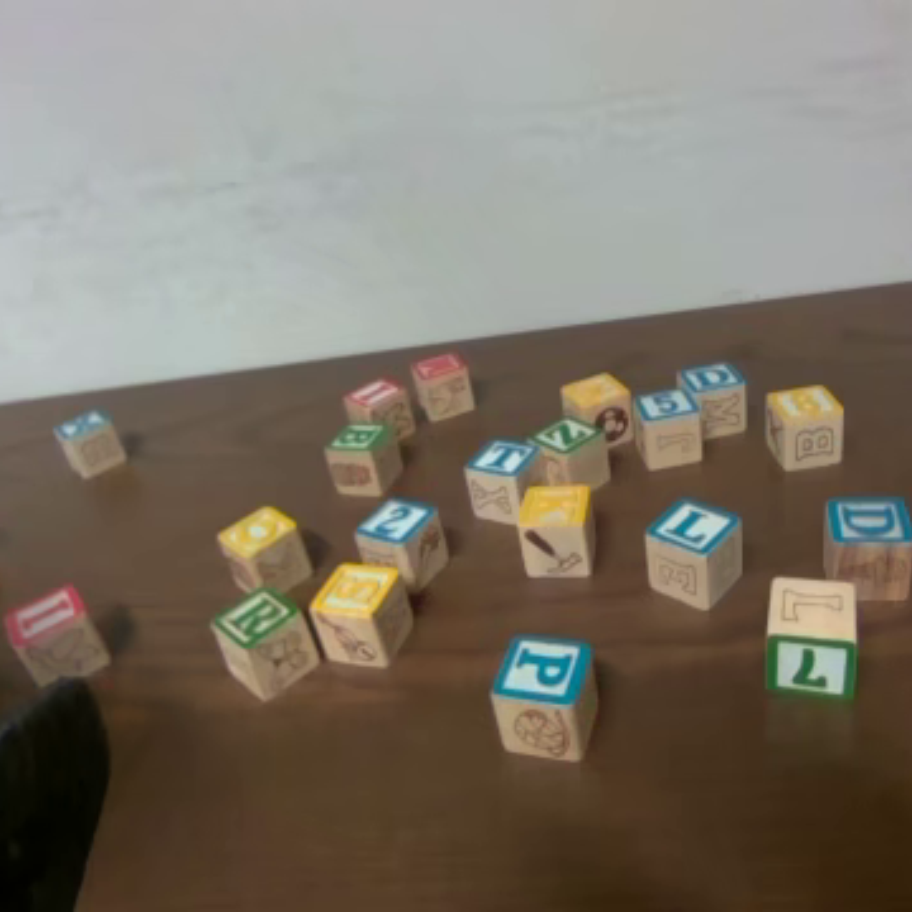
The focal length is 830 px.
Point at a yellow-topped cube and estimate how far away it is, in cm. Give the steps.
Pixel: (556, 515)
Edge pixels: (556, 487), (556, 576)
Size in pixels = 576 − 487 = 89 px
True size ≈ 4.0 cm
Distance from the camera = focal length × true size / size in pixels = 830 × 4.0 / 89 = 37.3 cm
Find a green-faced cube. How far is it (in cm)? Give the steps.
Pixel: (262, 632)
Edge pixels: (238, 605), (293, 680)
Size in pixels = √((293 − 238)² + (680 − 605)²) = 93 px
True size ≈ 3.9 cm
Distance from the camera = focal length × true size / size in pixels = 830 × 3.9 / 93 = 34.8 cm
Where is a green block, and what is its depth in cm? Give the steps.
Pixel: (809, 662)
Edge pixels: (769, 662), (854, 671)
Size in pixels = √((854 − 769)² + (671 − 662)²) = 85 px
True size ≈ 2.9 cm
Distance from the camera = focal length × true size / size in pixels = 830 × 2.9 / 85 = 28.3 cm
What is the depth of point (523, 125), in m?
0.550
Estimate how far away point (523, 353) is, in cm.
59.1
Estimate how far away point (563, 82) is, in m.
0.535
